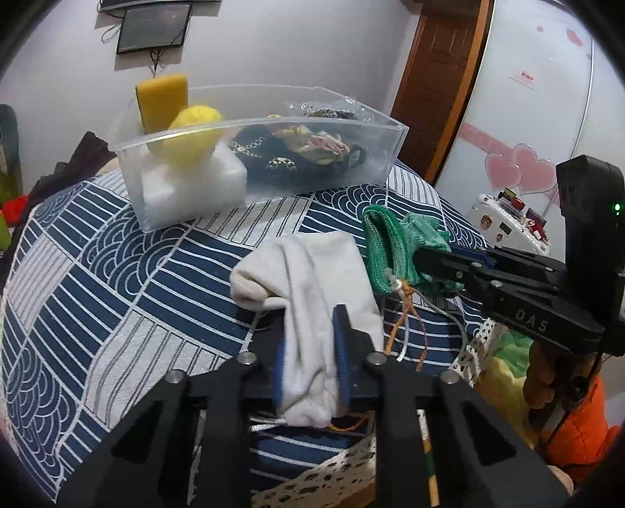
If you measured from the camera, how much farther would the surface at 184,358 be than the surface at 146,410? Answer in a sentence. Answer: The depth gap between the surface at 146,410 and the farther surface at 184,358 is 5.5 centimeters.
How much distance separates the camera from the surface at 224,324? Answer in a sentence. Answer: The distance between the camera and the surface at 224,324 comes out to 12.1 centimeters.
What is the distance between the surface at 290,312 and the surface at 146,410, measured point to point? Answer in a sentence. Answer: The estimated distance from the surface at 146,410 to the surface at 290,312 is 7.1 centimeters.
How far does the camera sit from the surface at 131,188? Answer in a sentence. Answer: From the lens, the surface at 131,188 is about 11.3 centimeters away.
